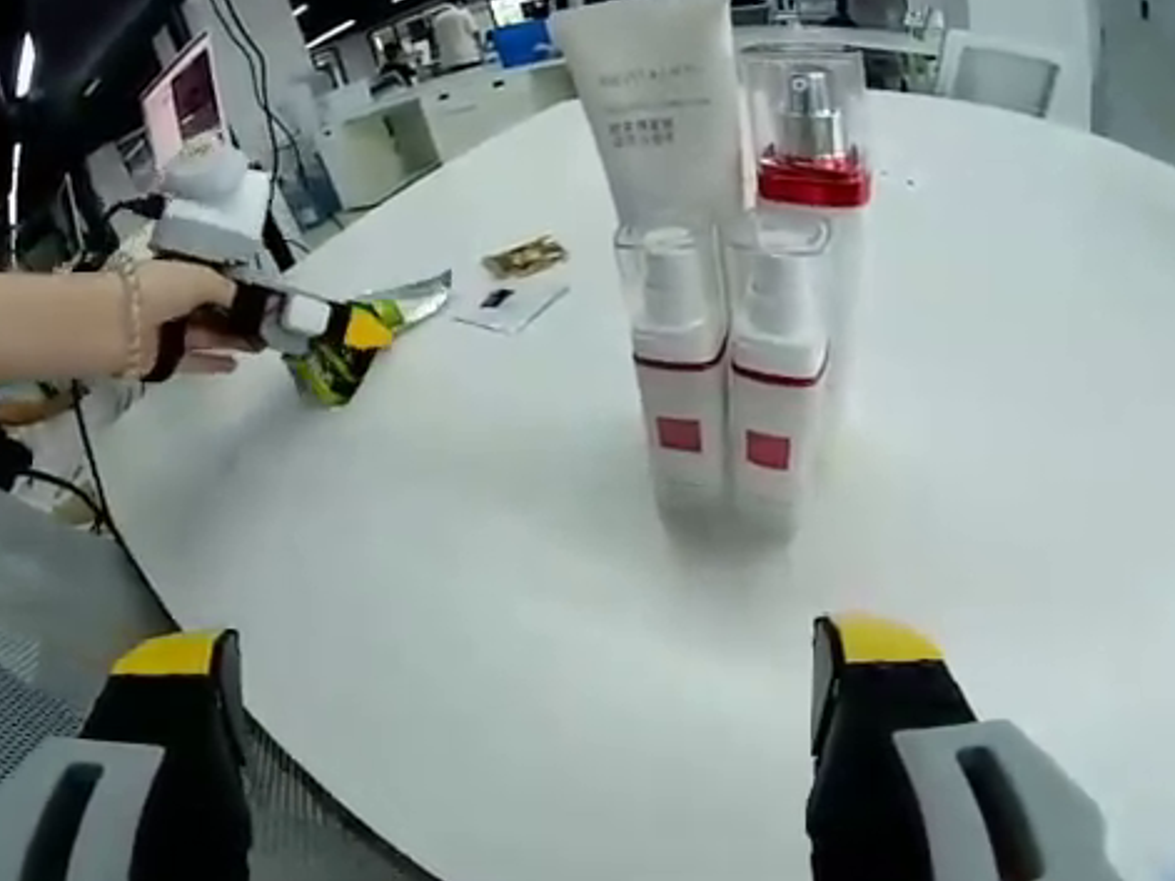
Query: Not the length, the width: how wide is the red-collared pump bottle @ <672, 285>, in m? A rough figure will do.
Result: roughly 0.03 metres
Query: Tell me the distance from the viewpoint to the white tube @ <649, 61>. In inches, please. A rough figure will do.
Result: Maybe 6 inches.
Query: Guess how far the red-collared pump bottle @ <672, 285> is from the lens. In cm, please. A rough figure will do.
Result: That's 14 centimetres.
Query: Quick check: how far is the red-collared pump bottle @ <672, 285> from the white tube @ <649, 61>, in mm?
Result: approx 78 millimetres
